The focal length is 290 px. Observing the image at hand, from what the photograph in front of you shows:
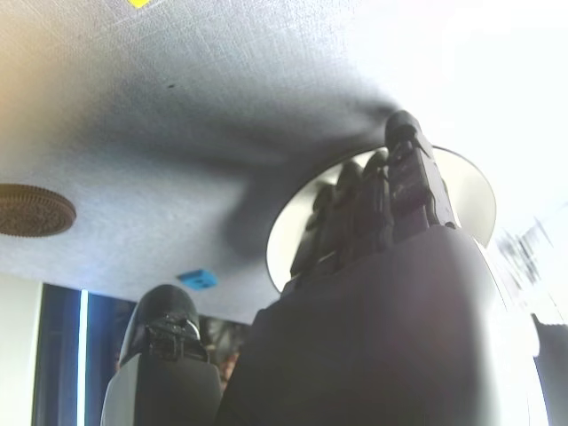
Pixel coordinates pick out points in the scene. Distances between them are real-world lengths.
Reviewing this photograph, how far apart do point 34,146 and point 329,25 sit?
13.7cm

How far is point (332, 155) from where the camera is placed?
183 mm

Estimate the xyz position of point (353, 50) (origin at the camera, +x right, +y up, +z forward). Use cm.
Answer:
(2.1, 7.6, 12.5)

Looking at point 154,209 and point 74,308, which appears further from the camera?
point 74,308

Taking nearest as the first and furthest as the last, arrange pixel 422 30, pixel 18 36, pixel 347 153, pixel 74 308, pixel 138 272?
1. pixel 18 36
2. pixel 422 30
3. pixel 347 153
4. pixel 138 272
5. pixel 74 308

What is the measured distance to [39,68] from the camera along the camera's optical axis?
0.327 feet

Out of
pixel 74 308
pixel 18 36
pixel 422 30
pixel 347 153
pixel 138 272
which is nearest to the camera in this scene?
pixel 18 36

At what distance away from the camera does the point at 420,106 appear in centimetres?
16.3

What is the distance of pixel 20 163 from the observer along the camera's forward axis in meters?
0.133

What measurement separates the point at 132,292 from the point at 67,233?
141 millimetres

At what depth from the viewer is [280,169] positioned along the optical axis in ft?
0.598

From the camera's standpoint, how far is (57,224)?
0.170 metres

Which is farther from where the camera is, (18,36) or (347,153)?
(347,153)

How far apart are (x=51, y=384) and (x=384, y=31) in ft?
1.906

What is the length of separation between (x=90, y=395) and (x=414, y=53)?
24.11 inches

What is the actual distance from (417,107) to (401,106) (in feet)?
0.039

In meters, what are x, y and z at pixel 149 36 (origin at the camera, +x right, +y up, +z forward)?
(-0.054, 0.066, 0.100)

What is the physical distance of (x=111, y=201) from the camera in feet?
0.567

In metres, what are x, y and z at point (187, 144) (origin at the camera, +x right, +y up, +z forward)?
(-0.059, 0.042, 0.148)

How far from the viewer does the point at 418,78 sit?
0.481 ft

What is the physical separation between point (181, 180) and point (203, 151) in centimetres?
2.8

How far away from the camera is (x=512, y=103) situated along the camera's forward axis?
0.180 meters
